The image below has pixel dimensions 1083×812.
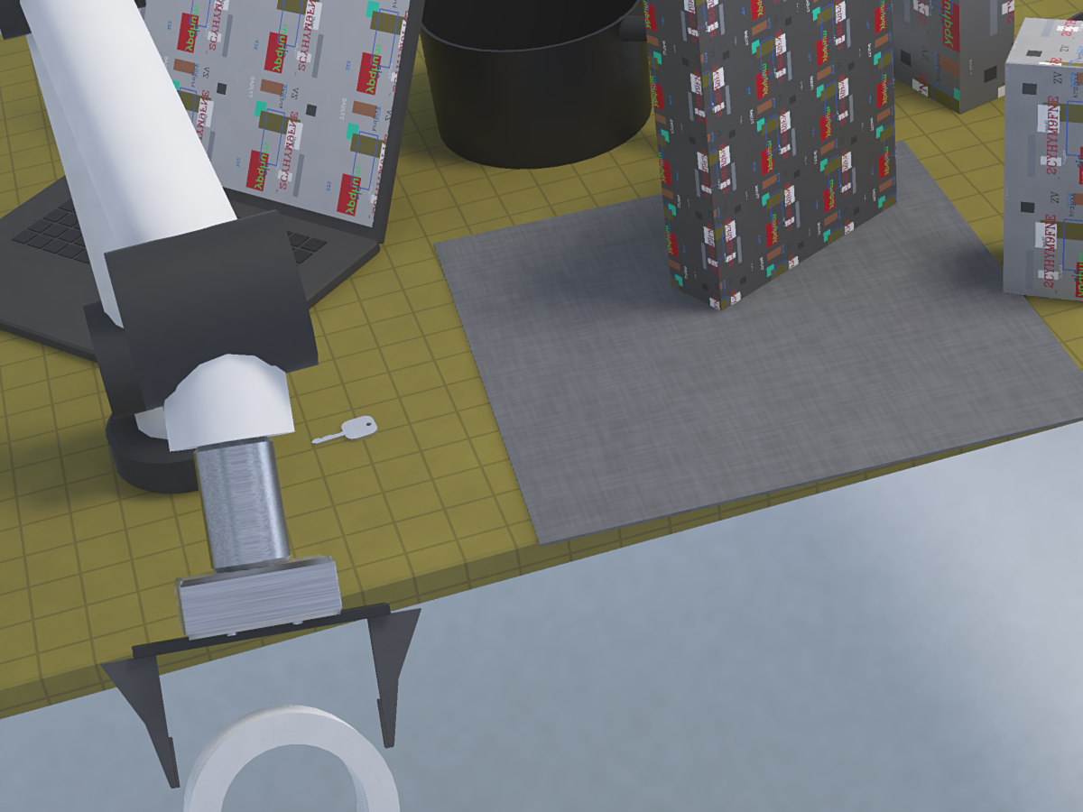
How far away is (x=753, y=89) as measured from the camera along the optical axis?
1.576m

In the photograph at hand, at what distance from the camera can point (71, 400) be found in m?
1.665

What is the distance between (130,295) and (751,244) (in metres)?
0.676

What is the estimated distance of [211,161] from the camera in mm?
1872

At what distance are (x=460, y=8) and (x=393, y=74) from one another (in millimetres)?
225

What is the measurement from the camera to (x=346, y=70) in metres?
1.785

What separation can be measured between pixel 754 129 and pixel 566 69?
27.0cm

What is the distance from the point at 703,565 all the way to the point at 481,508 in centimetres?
131.8

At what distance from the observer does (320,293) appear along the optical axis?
68.24 inches

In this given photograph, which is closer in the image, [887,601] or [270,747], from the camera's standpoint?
[270,747]

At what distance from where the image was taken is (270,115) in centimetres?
183.3

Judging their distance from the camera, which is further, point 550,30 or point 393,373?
point 550,30

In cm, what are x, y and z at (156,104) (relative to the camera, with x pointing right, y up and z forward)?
(-21.5, 16.9, 120.5)

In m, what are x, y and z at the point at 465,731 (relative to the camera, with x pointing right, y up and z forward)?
(-0.092, -0.391, 2.590)

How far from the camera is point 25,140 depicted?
6.648 ft

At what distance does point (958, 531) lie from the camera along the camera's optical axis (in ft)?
9.111

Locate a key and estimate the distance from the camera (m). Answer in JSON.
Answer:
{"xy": [352, 431], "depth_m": 1.582}

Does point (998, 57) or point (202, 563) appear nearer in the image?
point (202, 563)
